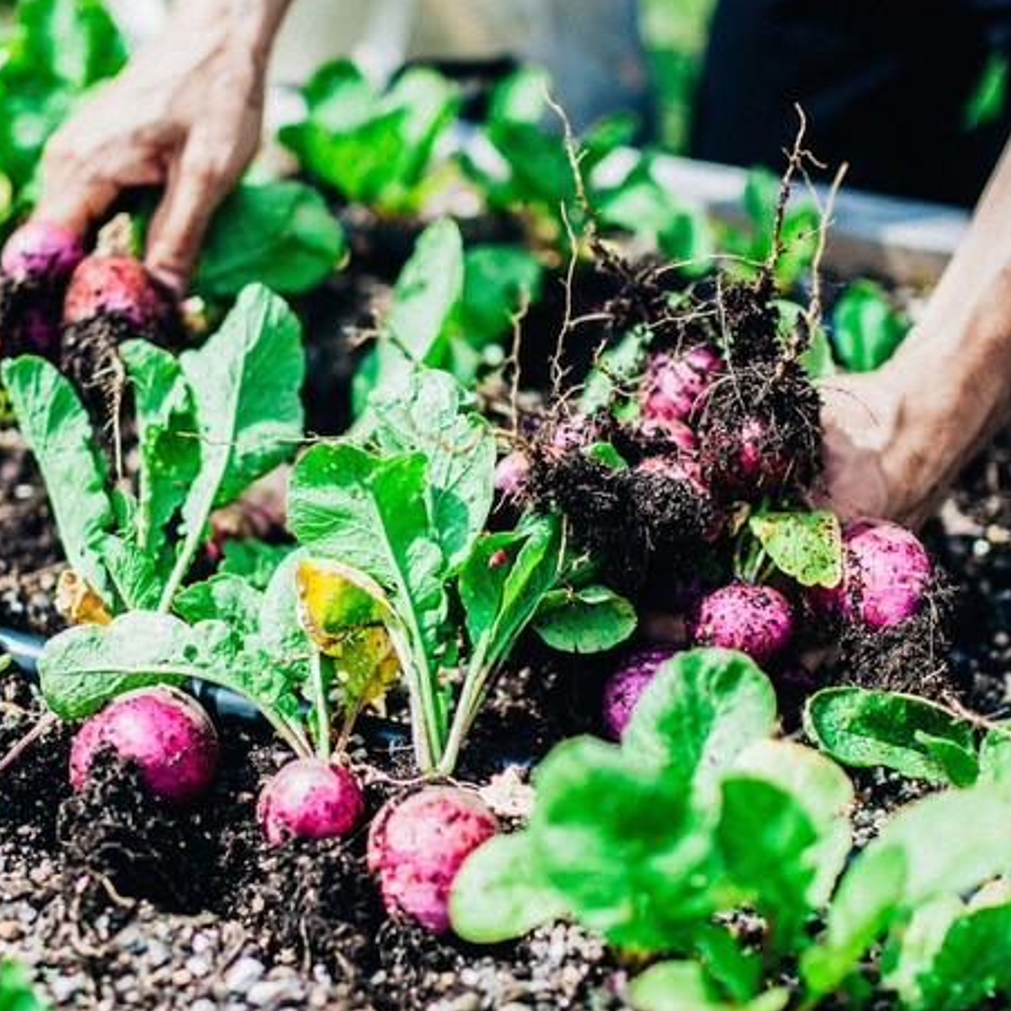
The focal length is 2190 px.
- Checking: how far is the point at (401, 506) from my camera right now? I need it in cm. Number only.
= 62.6
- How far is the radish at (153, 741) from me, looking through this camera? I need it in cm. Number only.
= 62.9
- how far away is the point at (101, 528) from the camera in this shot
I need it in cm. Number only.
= 71.3
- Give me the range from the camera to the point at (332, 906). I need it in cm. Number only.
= 60.1
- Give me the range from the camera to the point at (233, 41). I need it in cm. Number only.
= 77.8
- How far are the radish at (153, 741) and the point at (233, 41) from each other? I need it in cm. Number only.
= 27.7
